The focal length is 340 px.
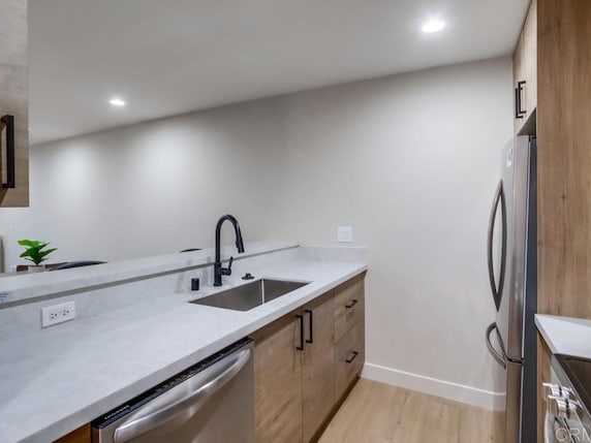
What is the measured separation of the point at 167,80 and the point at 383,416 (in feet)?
9.57

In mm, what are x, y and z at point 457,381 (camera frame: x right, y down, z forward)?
(1146, 1137, 2413)

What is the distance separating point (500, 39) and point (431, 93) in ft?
1.67

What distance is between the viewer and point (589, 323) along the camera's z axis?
1353mm

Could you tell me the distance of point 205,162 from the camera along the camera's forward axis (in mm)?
3479

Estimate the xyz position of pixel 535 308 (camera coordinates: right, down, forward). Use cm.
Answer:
(105, 38, 150)

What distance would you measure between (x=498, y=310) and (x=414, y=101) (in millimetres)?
1532

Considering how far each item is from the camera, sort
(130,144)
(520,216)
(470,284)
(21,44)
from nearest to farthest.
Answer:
(21,44) → (520,216) → (470,284) → (130,144)

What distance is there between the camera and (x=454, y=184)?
2401 mm

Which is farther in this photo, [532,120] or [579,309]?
[532,120]

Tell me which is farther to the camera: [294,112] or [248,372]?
[294,112]

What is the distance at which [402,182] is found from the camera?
2565mm

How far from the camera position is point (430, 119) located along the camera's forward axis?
246 cm

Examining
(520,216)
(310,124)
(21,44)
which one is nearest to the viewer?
(21,44)

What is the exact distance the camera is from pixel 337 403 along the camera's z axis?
2203 mm

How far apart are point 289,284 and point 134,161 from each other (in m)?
2.86

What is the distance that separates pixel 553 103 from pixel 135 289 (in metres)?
1.98

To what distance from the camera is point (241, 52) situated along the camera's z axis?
2.20 m

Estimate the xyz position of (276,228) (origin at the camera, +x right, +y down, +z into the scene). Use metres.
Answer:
(-0.18, 0.07, 3.11)

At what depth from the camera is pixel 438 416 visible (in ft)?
7.26

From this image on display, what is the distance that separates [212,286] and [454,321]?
1.72m

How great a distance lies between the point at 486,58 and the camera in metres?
2.28

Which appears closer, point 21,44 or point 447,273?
point 21,44
